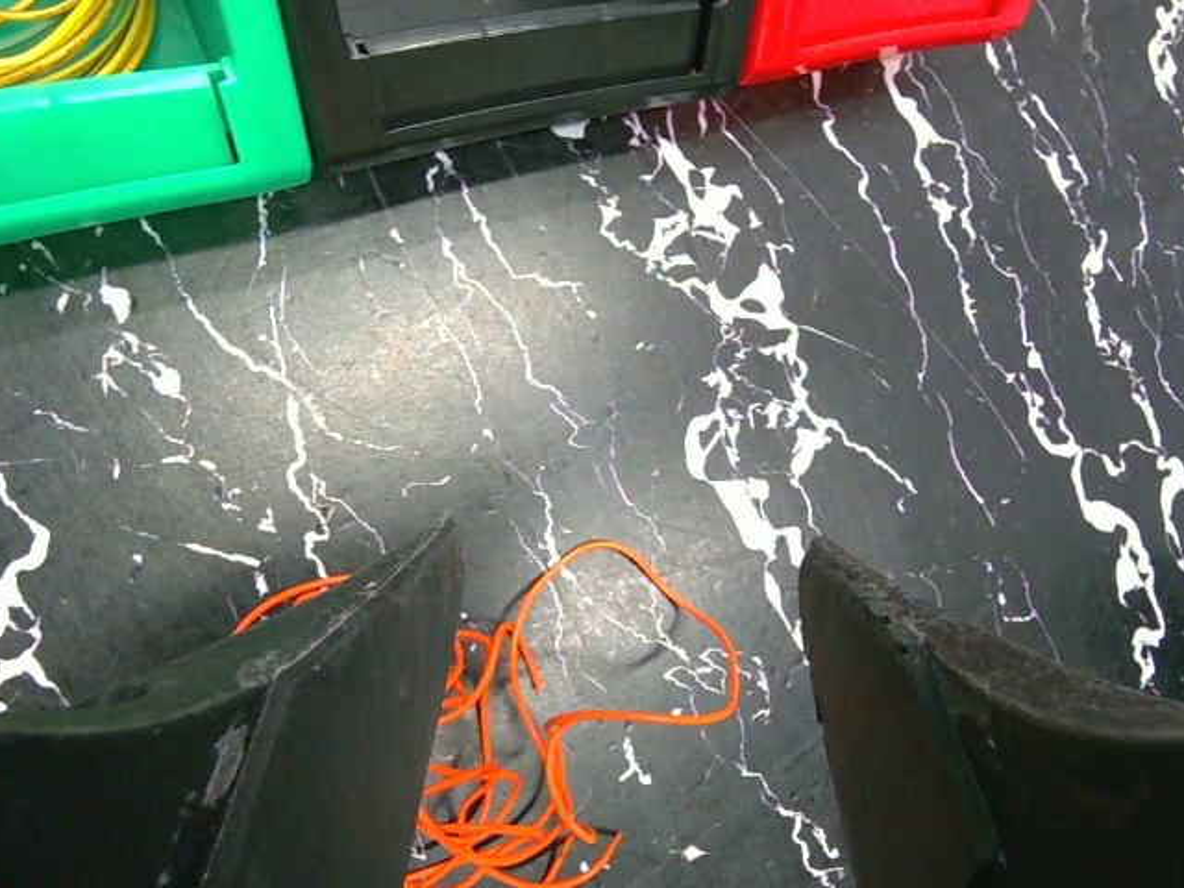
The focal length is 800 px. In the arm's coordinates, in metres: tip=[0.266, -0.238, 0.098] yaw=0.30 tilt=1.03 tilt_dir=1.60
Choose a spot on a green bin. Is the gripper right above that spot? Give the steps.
Green bin: pixel (15, 161)
Spot straight below the gripper: (509, 540)
Error right in the picture: about -0.108 m
Error up in the picture: about 0.073 m
Picture right, in the arm's axes = (cos(yaw), sin(yaw)) = (cos(0.30), sin(0.30)) = (0.955, 0.296)
Picture up, in the arm's axes = (-sin(yaw), cos(yaw)) = (-0.296, 0.955)
Move = error right * picture right + error up * picture up = -0.108 * (0.955, 0.296) + 0.073 * (-0.296, 0.955) = (-0.125, 0.038) m
New position = tip + move = (0.266, -0.238) + (-0.125, 0.038) = (0.141, -0.200) m
Distance to move = sqrt((-0.125)^2 + 0.038^2) = 0.131 m
Lined up (within 0.02 m)? 0.131 >= 0.02, so no
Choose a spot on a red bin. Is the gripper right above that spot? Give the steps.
Red bin: pixel (811, 36)
Spot straight below the gripper: (509, 540)
Error right in the picture: about 0.076 m
Error up in the picture: about 0.144 m
Picture right, in the arm's axes = (cos(yaw), sin(yaw)) = (cos(0.30), sin(0.30)) = (0.955, 0.296)
Picture up, in the arm's axes = (-sin(yaw), cos(yaw)) = (-0.296, 0.955)
Move = error right * picture right + error up * picture up = 0.076 * (0.955, 0.296) + 0.144 * (-0.296, 0.955) = (0.030, 0.160) m
New position = tip + move = (0.266, -0.238) + (0.030, 0.160) = (0.296, -0.078) m
Distance to move = sqrt(0.030^2 + 0.160^2) = 0.163 m
Lined up (within 0.02 m)? 0.163 >= 0.02, so no
